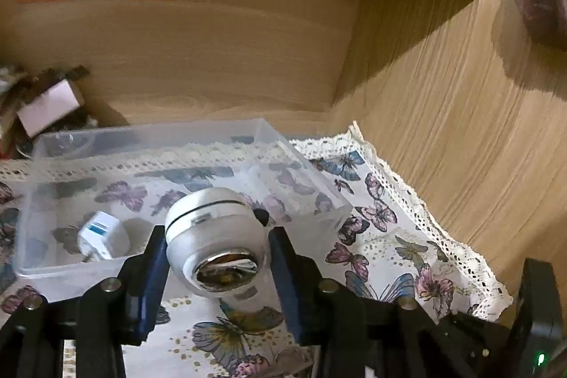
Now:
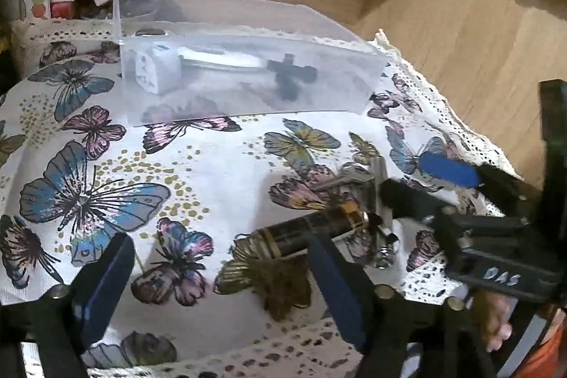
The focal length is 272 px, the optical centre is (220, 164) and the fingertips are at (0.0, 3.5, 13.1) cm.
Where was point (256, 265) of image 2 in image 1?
out of view
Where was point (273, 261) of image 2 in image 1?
out of view
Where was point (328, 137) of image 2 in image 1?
[269, 313]
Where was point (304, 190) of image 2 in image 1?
out of view
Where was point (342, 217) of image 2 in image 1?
out of view
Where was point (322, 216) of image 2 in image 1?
out of view
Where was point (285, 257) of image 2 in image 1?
out of view
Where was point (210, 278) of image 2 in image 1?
out of view
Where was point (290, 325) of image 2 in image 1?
out of view
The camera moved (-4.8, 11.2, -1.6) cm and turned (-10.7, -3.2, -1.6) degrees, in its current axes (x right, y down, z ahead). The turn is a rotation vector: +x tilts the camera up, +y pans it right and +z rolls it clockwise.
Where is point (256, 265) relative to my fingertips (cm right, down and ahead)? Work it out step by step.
In image 1: out of view, so can't triangulate
Estimated depth ≈ 14.3 cm
Right of the camera ≈ 2.0 cm
Down from the camera ≈ 5.6 cm
Offset = (right, down, depth) − fingertips = (2.0, 5.6, 14.3) − (0.0, 3.5, 13.1) = (2.0, 2.1, 1.2) cm
Is that point where the fingertips would close? no
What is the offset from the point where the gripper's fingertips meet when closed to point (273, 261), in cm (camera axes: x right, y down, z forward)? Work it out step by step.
In image 1: out of view, so can't triangulate
Estimated depth ≈ 13.8 cm
Right of the camera ≈ 2.8 cm
Down from the camera ≈ 5.2 cm
Offset = (right, down, depth) − fingertips = (2.8, 5.2, 13.8) − (0.0, 3.5, 13.1) = (2.8, 1.7, 0.7) cm
Is that point where the fingertips would close? no
